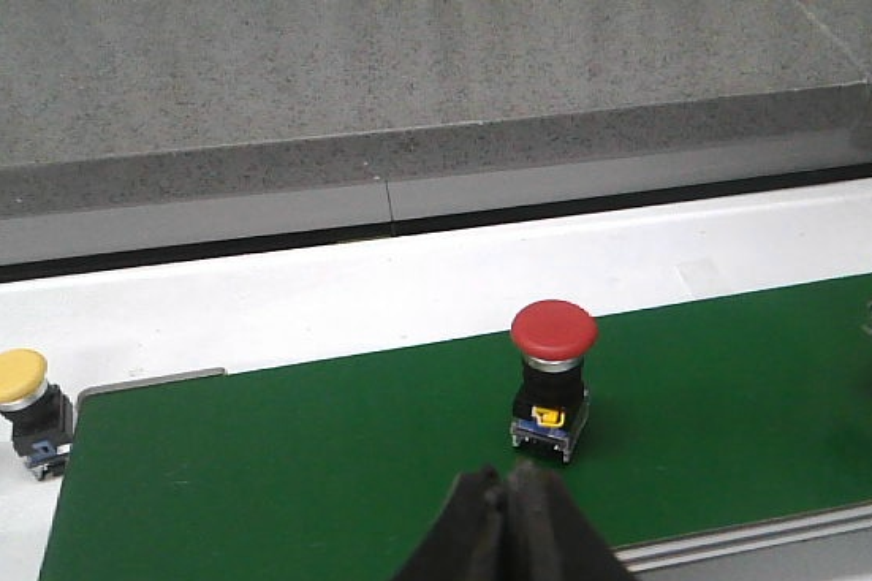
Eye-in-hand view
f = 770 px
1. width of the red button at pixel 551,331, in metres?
0.04
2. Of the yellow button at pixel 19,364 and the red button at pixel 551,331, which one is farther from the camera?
yellow button
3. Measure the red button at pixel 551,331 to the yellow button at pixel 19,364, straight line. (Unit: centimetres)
30
